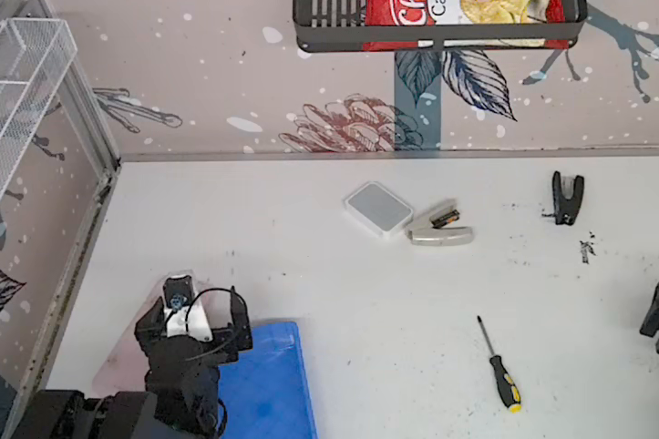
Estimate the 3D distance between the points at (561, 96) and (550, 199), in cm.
18.5
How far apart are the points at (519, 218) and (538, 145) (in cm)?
18.9
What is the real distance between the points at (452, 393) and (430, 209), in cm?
33.0
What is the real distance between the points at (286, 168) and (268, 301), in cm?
31.0
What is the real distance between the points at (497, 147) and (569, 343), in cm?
42.7
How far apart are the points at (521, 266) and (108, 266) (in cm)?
68.3
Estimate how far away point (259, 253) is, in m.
1.096
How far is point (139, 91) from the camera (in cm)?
117.1
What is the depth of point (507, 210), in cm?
115.4
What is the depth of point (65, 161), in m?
1.140
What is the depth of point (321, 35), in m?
0.939
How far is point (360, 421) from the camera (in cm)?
89.9
